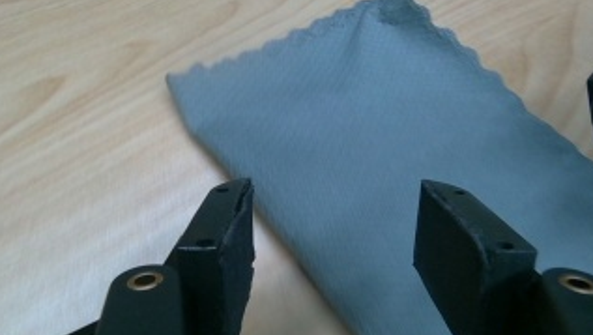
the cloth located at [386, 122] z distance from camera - 167 mm.
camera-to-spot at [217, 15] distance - 188 mm.
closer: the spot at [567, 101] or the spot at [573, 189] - The spot at [573, 189].
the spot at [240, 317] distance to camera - 81 mm.
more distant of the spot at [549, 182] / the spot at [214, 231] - The spot at [549, 182].
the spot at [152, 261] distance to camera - 127 mm.
